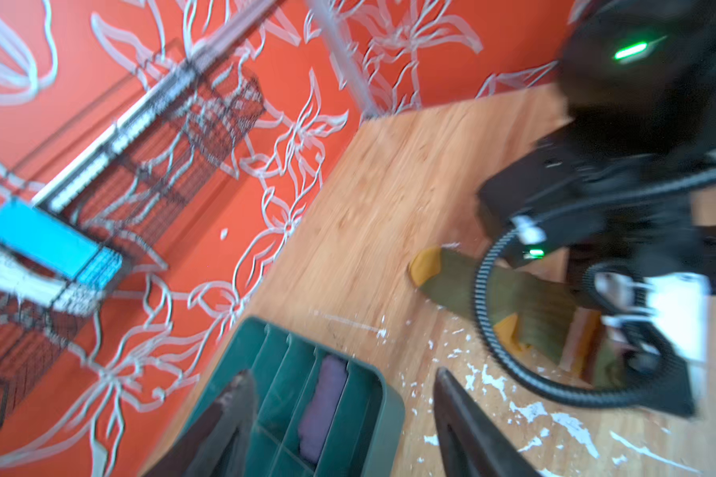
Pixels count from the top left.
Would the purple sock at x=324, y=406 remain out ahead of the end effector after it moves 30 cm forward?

No.

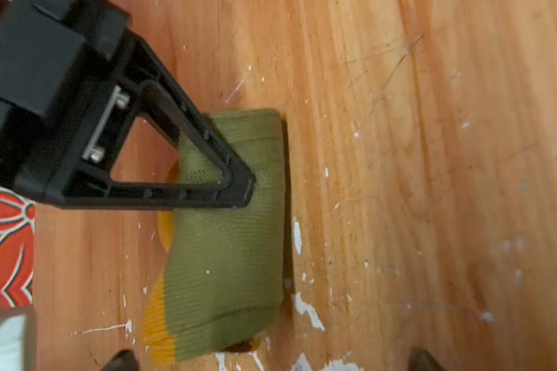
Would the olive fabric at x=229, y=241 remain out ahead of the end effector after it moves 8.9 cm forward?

No.

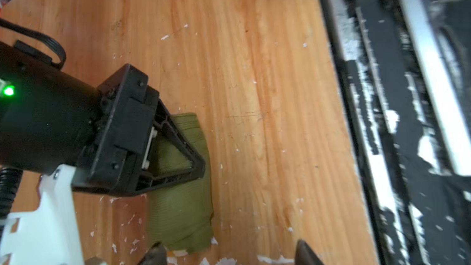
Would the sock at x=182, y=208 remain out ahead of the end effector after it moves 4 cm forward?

Yes.

